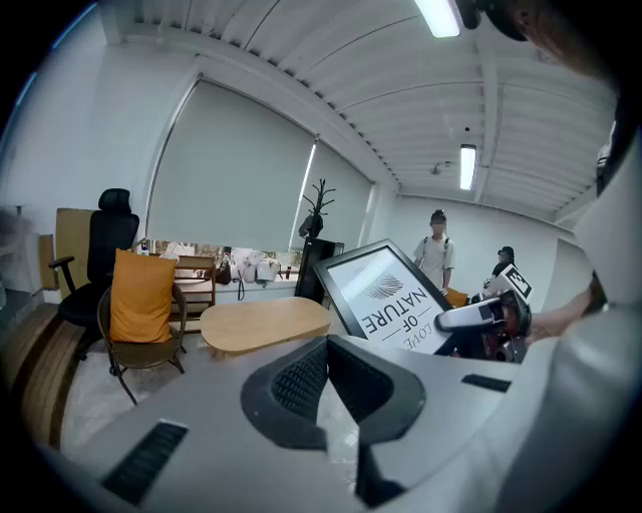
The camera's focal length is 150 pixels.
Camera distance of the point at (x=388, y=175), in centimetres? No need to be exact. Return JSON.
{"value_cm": 298}
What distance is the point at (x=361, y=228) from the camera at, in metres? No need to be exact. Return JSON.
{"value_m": 3.23}
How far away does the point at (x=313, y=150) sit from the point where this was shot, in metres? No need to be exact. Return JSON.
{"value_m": 1.95}
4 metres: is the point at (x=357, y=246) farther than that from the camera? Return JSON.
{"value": false}
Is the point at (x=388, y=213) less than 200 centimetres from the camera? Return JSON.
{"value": false}
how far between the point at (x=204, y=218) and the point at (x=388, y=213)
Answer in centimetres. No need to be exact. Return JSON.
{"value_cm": 368}
